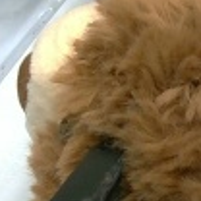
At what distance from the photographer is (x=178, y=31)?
87mm

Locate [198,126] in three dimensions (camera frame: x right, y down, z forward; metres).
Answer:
(0.019, 0.005, 0.079)

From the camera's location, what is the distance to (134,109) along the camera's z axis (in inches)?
3.44

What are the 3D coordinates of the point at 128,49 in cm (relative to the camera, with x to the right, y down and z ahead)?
(0.6, -1.1, 9.2)

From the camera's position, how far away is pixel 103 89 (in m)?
0.094

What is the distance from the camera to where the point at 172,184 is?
7.9cm

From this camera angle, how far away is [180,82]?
0.275 ft

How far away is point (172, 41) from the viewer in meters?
0.086

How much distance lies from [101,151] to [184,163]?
19 mm

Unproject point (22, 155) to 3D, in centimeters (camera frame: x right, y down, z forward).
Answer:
(-4.0, 3.0, 24.3)

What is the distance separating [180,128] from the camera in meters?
0.081

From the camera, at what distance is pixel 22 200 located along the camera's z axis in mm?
224

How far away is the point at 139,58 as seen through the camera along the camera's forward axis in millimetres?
89
